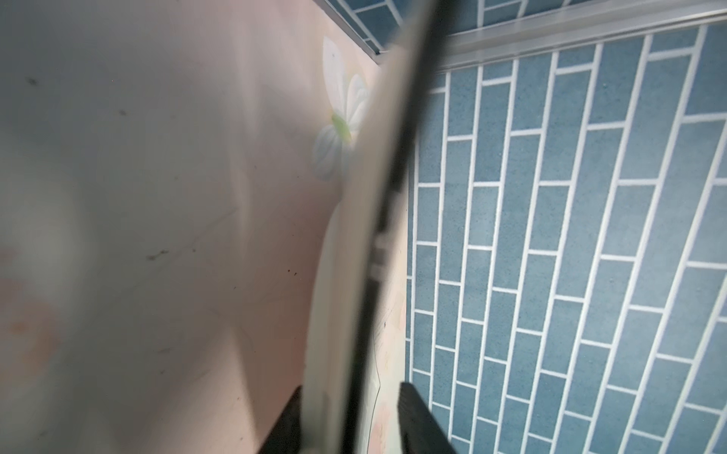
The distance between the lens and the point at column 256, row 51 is 4.4 in.
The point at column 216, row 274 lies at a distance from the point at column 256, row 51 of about 3.6 in.
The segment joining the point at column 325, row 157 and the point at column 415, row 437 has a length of 5.8 in.
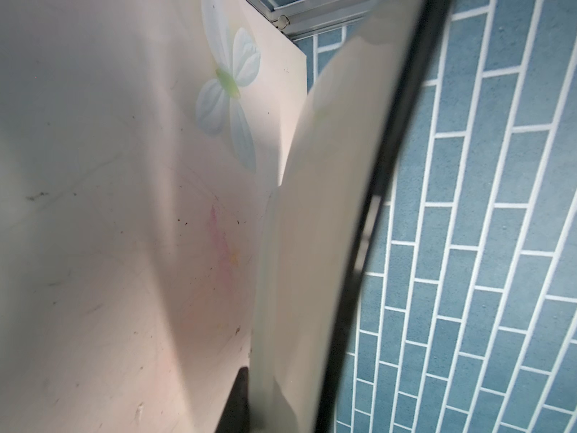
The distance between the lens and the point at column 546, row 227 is 14.2 in.
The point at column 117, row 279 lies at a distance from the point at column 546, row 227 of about 19.4 in.
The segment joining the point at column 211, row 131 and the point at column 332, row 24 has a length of 12.0 in.
